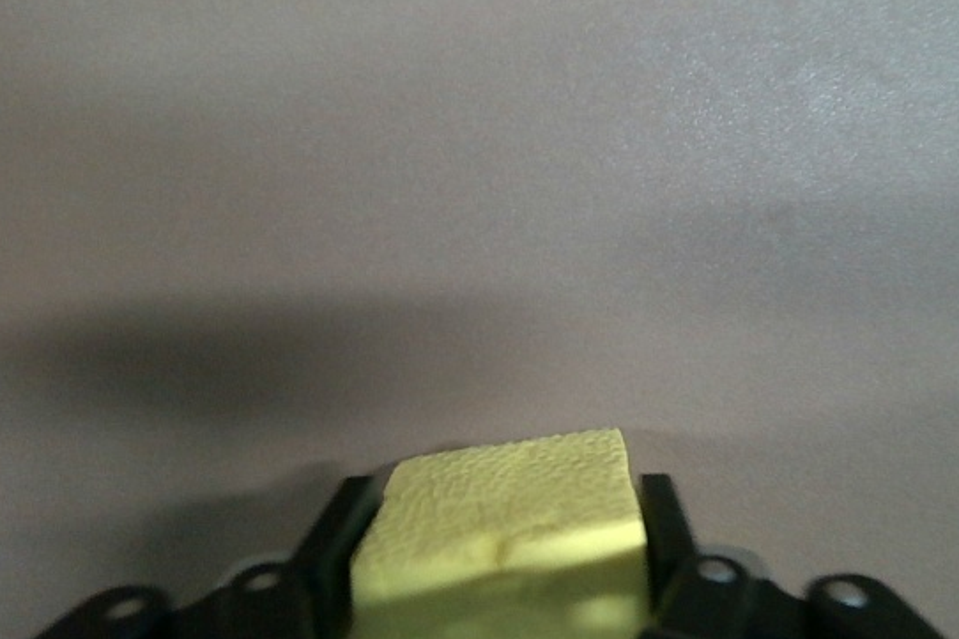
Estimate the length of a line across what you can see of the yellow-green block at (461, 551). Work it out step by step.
True size ≈ 5.4 cm
Edges: (358, 551), (644, 551)
Size in the image = 644 - 358 = 286 px
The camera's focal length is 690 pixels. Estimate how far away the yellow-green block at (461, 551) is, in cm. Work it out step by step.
Depth = focal length · true size / size in the image = 690 · 5.4 / 286 = 13.0 cm
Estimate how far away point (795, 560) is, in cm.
18.2
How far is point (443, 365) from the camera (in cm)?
18.0
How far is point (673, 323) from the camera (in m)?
0.180
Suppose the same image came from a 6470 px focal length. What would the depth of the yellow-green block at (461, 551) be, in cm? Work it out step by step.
Depth = focal length · true size / size in the image = 6470 · 5.4 / 286 = 122.2 cm
